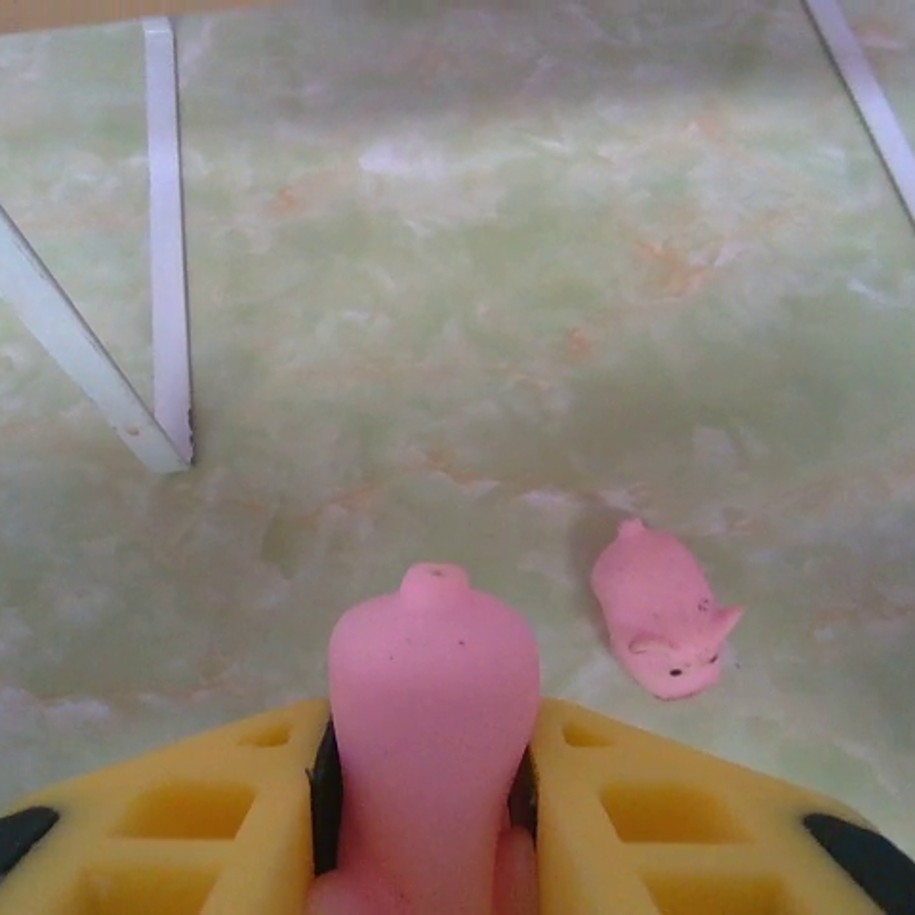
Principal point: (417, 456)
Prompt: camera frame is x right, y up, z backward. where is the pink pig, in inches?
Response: (2.6, -1.8, -7.8)

